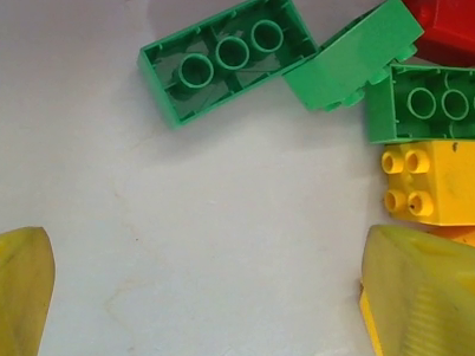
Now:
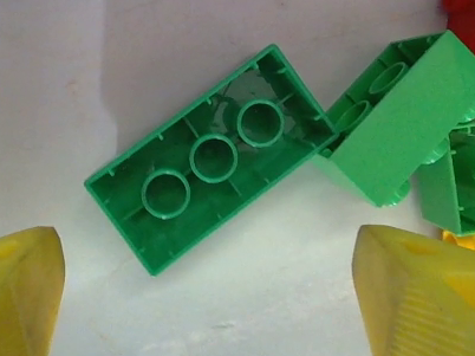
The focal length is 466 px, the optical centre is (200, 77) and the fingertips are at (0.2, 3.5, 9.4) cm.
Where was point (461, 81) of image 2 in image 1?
[400, 28]
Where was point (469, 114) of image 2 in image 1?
[404, 52]
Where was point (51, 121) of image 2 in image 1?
[109, 23]
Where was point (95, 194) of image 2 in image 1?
[146, 59]
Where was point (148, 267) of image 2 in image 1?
[176, 117]
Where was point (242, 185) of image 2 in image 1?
[247, 78]
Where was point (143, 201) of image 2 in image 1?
[179, 72]
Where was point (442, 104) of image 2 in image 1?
[387, 40]
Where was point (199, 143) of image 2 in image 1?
[223, 40]
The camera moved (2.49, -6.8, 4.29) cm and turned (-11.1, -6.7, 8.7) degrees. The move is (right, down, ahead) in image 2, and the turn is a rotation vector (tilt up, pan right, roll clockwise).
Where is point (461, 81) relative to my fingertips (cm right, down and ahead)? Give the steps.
Match in image 1: (400, 28)
Lens distortion: small
With the camera's turn undone = (400, 28) rotated by (11.1, 6.7, -8.7) degrees = (462, -110)
Disparity in y = -110 − 81 = -191 px
Pixels from centre = -110 − 77 = -187 px
Depth = (focal length × move down − pixels from centre × move ahead) / disparity = (466 × (-6.8) − (-187) × 4.29) / (-191) = (-3168.8 − (-802.23)) / (-191) = -2366.57 / (-191) = 12.4 cm
Right of the camera = (x − centre x) × depth / focal length = (461 − 200) × 12.4 / 466 = 6.9 cm
Down from the camera = (y − centre y) × depth / focal length = (81 − 77) × 12.4 / 466 = 0.1 cm
From the fingertips = (right, down, depth) − fingertips = (6.9, 0.1, 12.4) − (0.2, 3.5, 9.4) = (6.7, -3.4, 3.0) cm
Is that point where the fingertips would close? no
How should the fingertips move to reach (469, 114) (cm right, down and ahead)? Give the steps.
Match in image 1: (404, 52)
Lens distortion: small
With the camera's turn undone = (404, 52) rotated by (11.1, 6.7, -8.7) degrees = (468, -84)
Disparity in y = -84 − 114 = -198 px
Pixels from centre = -84 − 77 = -161 px
Depth = (focal length × move down − pixels from centre × move ahead) / disparity = (466 × (-6.8) − (-161) × 4.29) / (-198) = (-3168.8 − (-690.69)) / (-198) = -2478.11 / (-198) = 12.5 cm
Right of the camera = (x − centre x) × depth / focal length = (469 − 200) × 12.5 / 466 = 7.2 cm
Down from the camera = (y − centre y) × depth / focal length = (114 − 77) × 12.5 / 466 = 1.0 cm
From the fingertips = (right, down, depth) − fingertips = (7.2, 1.0, 12.5) − (0.2, 3.5, 9.4) = (7.0, -2.5, 3.1) cm
Is that point where the fingertips would close? no
